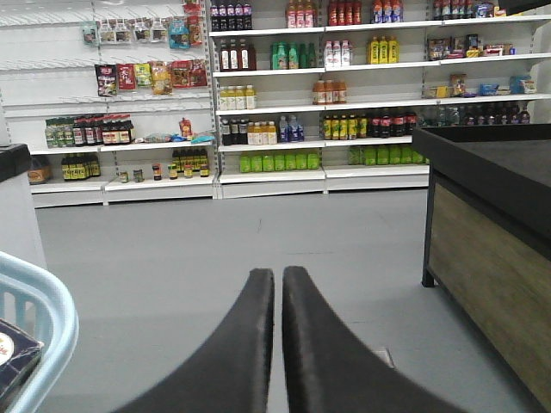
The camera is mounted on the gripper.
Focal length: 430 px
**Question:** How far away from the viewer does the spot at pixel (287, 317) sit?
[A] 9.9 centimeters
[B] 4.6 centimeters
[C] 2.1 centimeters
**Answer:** A

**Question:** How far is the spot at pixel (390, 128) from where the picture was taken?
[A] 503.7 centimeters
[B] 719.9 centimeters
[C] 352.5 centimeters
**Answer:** C

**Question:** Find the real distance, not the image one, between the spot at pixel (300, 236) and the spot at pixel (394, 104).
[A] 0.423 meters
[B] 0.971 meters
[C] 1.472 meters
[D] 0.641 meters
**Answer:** C

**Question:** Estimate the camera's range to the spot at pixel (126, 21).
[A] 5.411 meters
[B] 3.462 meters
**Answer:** B

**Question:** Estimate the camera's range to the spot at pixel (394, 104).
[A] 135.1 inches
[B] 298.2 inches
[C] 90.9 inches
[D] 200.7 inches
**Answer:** A

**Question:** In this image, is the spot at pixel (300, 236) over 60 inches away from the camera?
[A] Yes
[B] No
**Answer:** A

